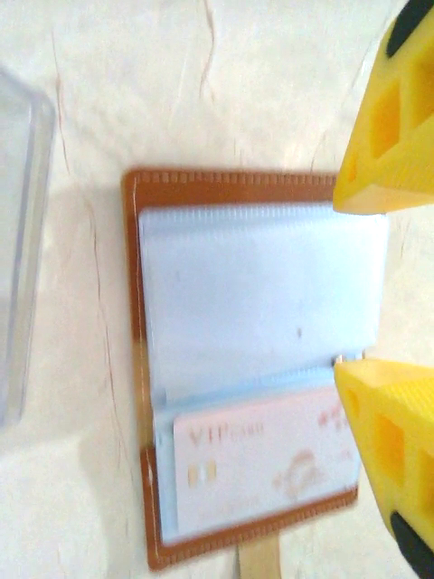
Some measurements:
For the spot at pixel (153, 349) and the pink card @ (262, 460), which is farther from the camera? pink card @ (262, 460)
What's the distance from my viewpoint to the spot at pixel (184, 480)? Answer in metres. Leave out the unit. 0.137
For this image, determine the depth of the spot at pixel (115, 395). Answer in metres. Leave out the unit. 0.131
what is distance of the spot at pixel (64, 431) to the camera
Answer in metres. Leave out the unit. 0.127
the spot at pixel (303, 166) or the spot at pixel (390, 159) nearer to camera spot at pixel (390, 159)
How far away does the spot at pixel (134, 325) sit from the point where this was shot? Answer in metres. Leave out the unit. 0.127
